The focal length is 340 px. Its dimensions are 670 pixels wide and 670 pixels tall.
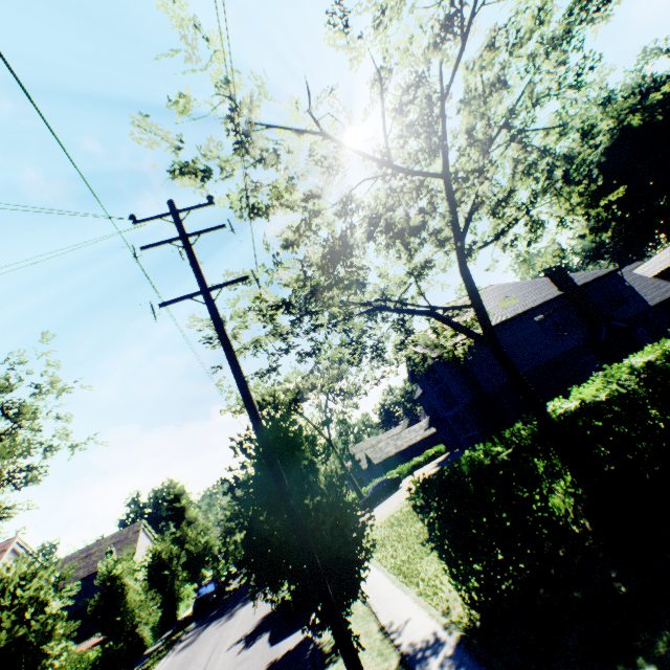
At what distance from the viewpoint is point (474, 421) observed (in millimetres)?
20094

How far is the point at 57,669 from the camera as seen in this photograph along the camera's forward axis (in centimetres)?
1186

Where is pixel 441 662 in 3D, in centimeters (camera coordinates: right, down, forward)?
(225, 692, 708)

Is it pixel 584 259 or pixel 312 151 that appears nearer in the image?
pixel 312 151

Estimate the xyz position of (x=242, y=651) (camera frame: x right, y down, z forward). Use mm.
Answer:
(-3887, 13286, 14055)

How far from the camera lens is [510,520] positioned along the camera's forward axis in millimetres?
7773

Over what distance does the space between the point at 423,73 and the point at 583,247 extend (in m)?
75.4

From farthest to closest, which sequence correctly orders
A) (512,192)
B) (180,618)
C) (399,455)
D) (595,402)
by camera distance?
(399,455), (180,618), (512,192), (595,402)

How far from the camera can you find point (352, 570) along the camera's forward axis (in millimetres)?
7512

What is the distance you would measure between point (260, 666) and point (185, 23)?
18757mm

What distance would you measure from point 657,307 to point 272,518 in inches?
1192

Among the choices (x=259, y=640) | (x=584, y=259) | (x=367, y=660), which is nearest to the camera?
(x=367, y=660)

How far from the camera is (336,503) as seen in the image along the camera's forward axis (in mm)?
8047

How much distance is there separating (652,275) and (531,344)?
54.1 feet

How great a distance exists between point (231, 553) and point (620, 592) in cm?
791

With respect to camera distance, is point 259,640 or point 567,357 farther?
point 567,357

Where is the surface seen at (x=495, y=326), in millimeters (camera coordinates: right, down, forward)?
(10321, -572, 21516)

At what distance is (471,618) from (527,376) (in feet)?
51.8

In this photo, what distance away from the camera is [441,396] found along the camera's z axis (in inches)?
955

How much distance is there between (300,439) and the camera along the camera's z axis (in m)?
9.20

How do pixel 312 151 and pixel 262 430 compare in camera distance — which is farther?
pixel 312 151

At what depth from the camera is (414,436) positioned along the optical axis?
51.0 m

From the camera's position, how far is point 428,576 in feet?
37.6
